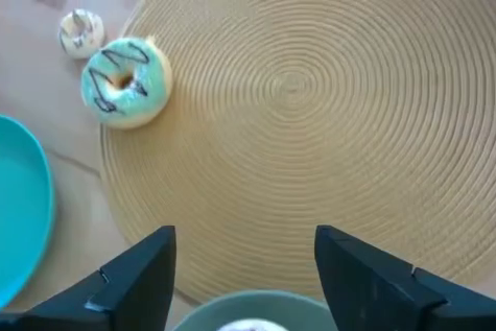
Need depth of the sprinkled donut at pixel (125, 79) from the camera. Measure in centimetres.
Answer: 29.8 centimetres.
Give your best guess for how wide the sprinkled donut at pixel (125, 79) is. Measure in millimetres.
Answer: 77 millimetres.
